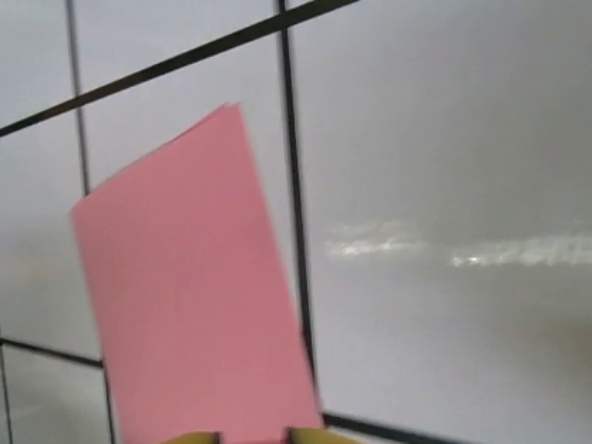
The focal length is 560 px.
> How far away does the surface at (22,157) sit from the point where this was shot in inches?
9.3 in
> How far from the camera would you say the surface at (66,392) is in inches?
9.0 in
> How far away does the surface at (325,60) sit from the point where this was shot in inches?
5.3 in
